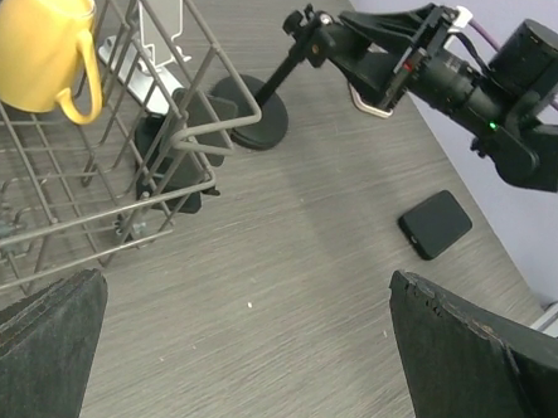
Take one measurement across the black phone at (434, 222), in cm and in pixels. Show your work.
Actual size ≈ 7.6 cm
Opposite edges: (421, 203), (450, 246)
Size in pixels = sqrt((450 - 421)^2 + (246 - 203)^2) = 52 px
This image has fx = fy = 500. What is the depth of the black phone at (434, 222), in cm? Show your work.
Depth = focal length * actual size / size in pixels = 500 * 7.6 / 52 = 73.1 cm
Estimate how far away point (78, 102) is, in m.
0.531
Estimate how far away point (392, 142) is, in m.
0.798
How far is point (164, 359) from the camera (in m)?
0.449
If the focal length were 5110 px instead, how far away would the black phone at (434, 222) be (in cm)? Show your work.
Depth = focal length * actual size / size in pixels = 5110 * 7.6 / 52 = 746.8 cm
